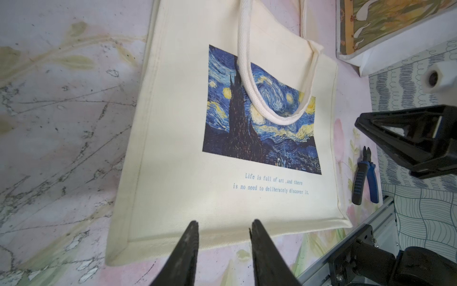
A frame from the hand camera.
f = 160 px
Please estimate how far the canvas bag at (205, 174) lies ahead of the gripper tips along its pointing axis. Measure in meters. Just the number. 0.083
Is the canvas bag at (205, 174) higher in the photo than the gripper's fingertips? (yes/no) yes
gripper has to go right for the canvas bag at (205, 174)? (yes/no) no
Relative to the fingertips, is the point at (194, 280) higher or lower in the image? lower
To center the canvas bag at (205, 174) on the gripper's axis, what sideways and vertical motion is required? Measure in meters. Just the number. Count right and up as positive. -0.023, -0.027
